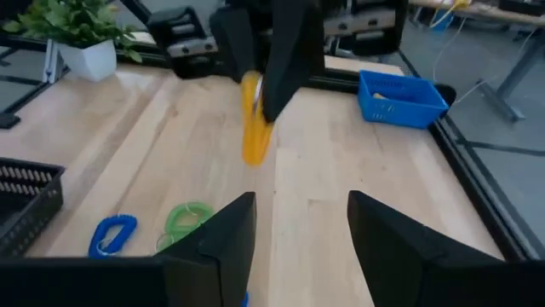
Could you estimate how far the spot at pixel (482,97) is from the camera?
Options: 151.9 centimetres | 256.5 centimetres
256.5 centimetres
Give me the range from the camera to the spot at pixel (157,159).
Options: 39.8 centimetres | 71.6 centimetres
39.8 centimetres
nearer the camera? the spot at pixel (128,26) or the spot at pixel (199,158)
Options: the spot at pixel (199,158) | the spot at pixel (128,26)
the spot at pixel (199,158)
